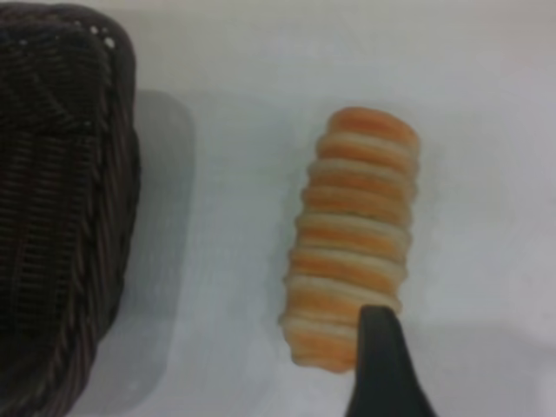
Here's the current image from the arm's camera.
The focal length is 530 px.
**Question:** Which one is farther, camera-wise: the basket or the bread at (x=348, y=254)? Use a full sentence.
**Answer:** Given the basket and the bread at (x=348, y=254), the farther one from the lens is the basket.

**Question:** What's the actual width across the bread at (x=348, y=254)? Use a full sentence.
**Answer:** The bread at (x=348, y=254) has a width of 0.059 m.

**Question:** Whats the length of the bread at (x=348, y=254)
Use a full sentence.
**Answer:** The estimate for the length of the bread at (x=348, y=254) is 0.142 m.

